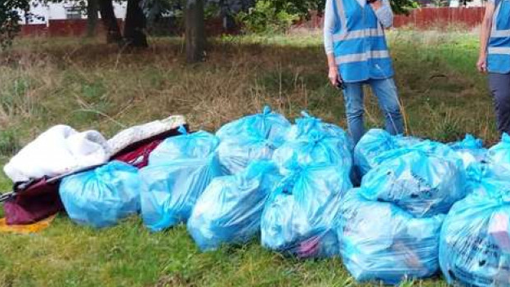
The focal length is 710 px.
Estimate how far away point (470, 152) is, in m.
4.543
